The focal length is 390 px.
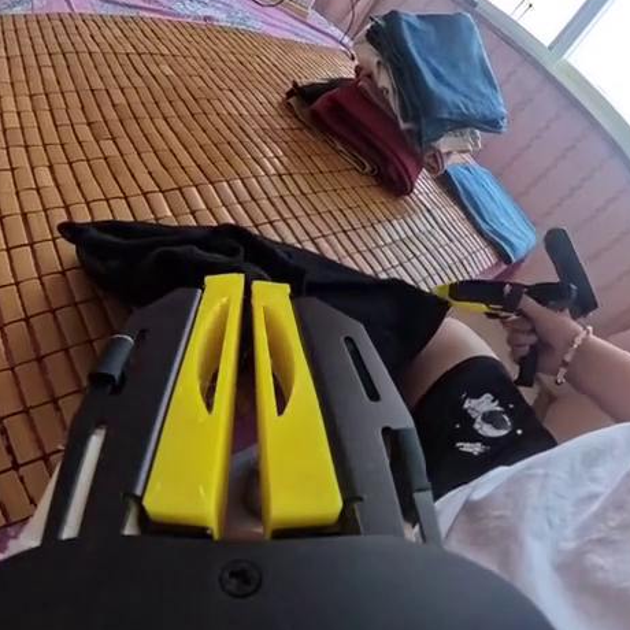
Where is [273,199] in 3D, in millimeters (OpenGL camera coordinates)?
(-64, 183, -590)

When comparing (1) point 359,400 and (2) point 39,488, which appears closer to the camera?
(1) point 359,400

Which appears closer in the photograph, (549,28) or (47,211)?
(47,211)

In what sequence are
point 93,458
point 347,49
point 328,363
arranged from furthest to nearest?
point 347,49 → point 328,363 → point 93,458

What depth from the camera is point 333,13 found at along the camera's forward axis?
1.712 metres

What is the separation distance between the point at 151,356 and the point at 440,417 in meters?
0.495

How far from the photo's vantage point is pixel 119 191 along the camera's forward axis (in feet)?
1.460

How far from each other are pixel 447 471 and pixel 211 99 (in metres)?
0.740

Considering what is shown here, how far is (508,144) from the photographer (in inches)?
65.17

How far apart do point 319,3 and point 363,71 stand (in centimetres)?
155.7

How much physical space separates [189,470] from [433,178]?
3.425 ft

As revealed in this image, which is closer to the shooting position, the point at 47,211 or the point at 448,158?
the point at 47,211

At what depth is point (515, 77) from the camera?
1.513m

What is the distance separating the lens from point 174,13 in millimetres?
806

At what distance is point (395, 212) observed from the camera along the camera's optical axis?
30.08 inches

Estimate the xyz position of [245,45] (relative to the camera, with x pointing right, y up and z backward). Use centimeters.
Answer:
(-16.7, 72.8, -87.5)

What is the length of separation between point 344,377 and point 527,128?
2.001 metres

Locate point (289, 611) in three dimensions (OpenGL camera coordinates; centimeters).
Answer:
(-0.2, -4.2, -4.6)

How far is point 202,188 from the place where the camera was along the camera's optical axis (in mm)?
523

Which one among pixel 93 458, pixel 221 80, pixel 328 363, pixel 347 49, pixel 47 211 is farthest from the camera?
pixel 347 49

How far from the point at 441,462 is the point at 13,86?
0.843 m

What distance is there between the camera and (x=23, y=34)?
48.5 centimetres

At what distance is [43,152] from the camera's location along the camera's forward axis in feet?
1.341
